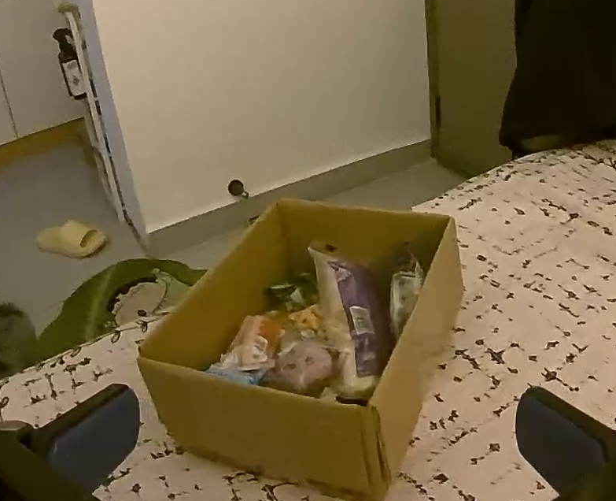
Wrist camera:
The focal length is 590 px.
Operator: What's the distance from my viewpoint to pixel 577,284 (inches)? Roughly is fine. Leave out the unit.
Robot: 19
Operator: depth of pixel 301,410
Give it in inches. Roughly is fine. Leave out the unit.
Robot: 12
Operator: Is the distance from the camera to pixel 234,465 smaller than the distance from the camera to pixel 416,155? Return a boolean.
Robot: true
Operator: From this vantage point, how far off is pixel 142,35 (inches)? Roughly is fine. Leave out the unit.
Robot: 50
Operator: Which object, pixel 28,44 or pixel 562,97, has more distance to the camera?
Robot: pixel 28,44
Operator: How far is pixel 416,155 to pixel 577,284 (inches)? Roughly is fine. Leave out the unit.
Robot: 53
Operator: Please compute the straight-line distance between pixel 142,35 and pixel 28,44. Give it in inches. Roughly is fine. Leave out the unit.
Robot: 48
